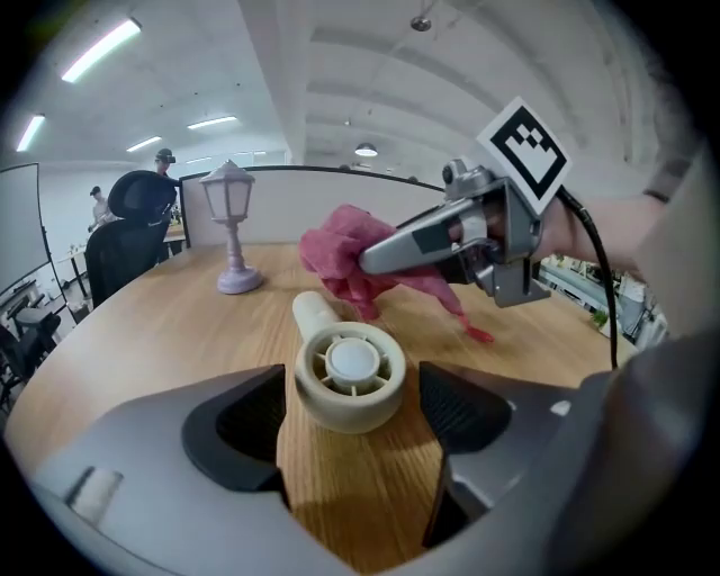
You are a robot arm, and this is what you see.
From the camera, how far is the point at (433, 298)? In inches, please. 10.7 inches
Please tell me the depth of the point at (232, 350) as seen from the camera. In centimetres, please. 13.8 centimetres
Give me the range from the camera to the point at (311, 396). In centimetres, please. 8.6 centimetres
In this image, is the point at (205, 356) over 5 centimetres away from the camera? yes
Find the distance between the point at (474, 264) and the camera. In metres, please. 0.135 metres
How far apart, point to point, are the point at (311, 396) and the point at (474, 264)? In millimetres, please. 164 millimetres
